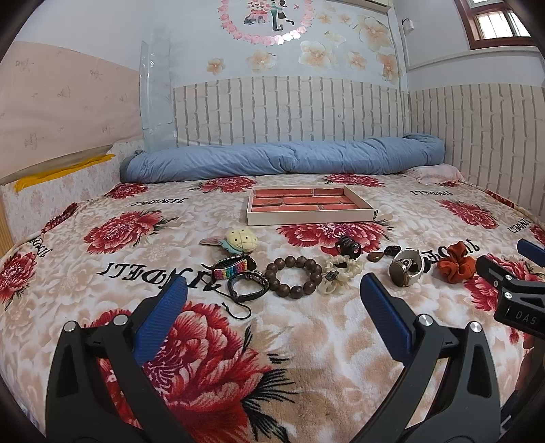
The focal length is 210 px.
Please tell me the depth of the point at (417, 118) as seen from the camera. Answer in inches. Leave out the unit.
48.6

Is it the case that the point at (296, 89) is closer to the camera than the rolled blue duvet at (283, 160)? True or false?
False

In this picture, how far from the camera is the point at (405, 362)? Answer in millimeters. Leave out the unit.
54

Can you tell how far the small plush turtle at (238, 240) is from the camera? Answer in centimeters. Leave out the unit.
38.2

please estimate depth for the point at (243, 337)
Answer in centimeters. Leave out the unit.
21.6

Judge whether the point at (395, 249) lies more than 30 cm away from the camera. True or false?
True

